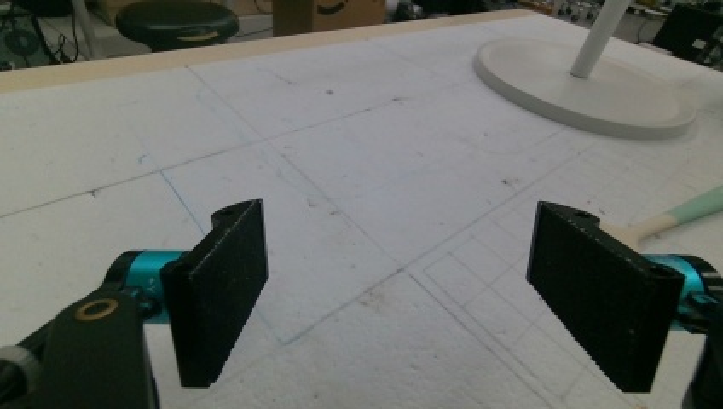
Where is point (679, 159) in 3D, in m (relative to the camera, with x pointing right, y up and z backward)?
(0.252, 0.036, -0.291)

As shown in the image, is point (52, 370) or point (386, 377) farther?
point (386, 377)

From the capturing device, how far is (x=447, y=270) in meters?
0.176

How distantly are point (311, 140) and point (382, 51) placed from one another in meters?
0.192

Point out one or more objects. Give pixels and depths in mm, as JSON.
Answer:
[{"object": "brush handle", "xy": [682, 212], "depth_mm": 235}]

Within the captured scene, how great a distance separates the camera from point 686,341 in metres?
0.163

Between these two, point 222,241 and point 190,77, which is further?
point 190,77

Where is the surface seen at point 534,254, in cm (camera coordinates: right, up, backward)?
(4.9, -1.4, -10.4)

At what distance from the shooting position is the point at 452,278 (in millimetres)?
173

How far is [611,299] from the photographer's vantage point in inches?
2.87

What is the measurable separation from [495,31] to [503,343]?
1.571 ft

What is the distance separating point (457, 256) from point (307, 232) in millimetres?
75

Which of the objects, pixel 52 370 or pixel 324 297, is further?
pixel 324 297

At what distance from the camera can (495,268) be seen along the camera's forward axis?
0.181 m

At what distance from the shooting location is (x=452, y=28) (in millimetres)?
489

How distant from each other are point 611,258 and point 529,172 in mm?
189

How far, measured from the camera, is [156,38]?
35.44 inches

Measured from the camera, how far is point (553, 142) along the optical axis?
286mm
